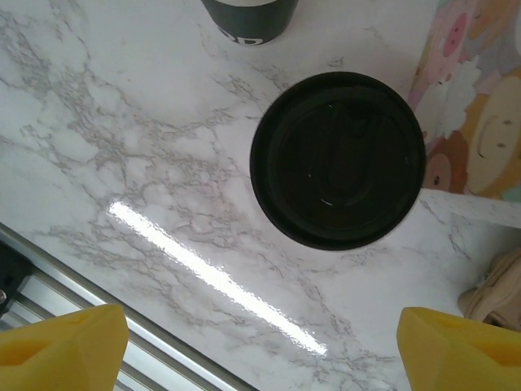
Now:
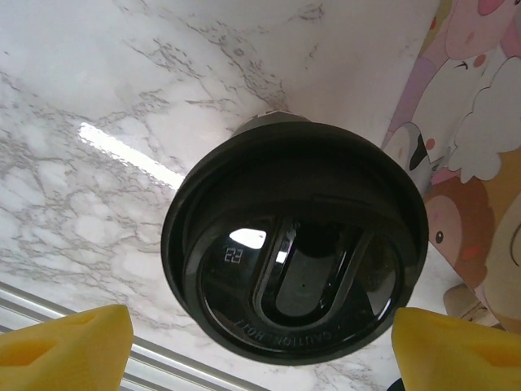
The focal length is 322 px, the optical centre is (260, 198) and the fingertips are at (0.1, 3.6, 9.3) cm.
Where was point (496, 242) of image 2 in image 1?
[470, 155]
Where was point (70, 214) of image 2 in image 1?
[141, 202]
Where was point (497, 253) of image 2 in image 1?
[472, 161]
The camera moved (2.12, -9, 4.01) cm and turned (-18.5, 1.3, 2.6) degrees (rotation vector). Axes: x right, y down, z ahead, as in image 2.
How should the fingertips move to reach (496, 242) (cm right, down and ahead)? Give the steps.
Match in image 1: (470, 155)
Lens distortion: small
Corrected for the turn = (470, 155) rotated by (18.5, -1.3, -2.6) degrees = (477, 31)
Parallax in y = 31 - 242 = -211 px
Pixels from centre = 31 - 198 = -167 px
Depth = (focal length * move down - pixels from centre * move ahead) / parallax = (322 * (-9) - (-167) * 4.01) / (-211) = (-2898 - (-669.67)) / (-211) = -2228.33 / (-211) = 10.6 cm
Right of the camera = (x - centre x) * depth / focal length = (496 - 260) * 10.6 / 322 = 7.8 cm
Down from the camera = (y - centre y) * depth / focal length = (242 - 198) * 10.6 / 322 = 1.4 cm
Offset = (right, down, depth) - fingertips = (7.8, 1.4, 10.6) - (0.1, 3.6, 9.3) = (7.7, -2.2, 1.3) cm
Between the fingers? no
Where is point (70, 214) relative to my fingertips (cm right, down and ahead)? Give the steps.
Match in image 1: (141, 202)
Lens distortion: small
Corrected for the turn = (141, 202) rotated by (18.5, -1.3, -2.6) degrees = (125, 100)
Parallax in y = 100 - 214 = -114 px
Pixels from centre = 100 - 198 = -98 px
Depth = (focal length * move down - pixels from centre * move ahead) / parallax = (322 * (-9) - (-98) * 4.01) / (-114) = (-2898 - (-392.98)) / (-114) = -2505.02 / (-114) = 22.0 cm
Right of the camera = (x - centre x) * depth / focal length = (70 - 260) * 22.0 / 322 = -13.0 cm
Down from the camera = (y - centre y) * depth / focal length = (214 - 198) * 22.0 / 322 = 1.1 cm
Offset = (right, down, depth) - fingertips = (-13.0, 1.1, 22.0) - (0.1, 3.6, 9.3) = (-13.1, -2.5, 12.7) cm
Between the fingers? no
